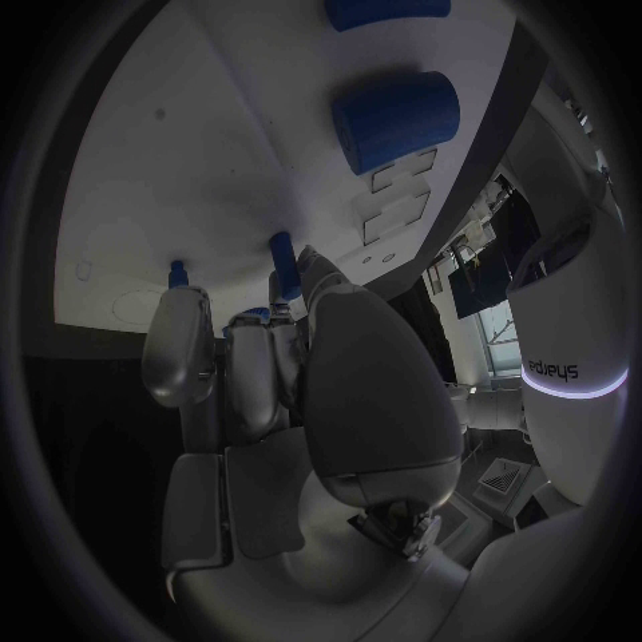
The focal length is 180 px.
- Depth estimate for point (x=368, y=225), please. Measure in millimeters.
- 149 millimeters
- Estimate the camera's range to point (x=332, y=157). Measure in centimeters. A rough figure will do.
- 10 centimeters
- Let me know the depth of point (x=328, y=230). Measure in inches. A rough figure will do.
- 7 inches
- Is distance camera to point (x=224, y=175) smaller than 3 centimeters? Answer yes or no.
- no
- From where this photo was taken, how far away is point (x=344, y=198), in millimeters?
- 140 millimeters
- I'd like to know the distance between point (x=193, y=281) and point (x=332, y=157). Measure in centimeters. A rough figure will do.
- 13 centimeters
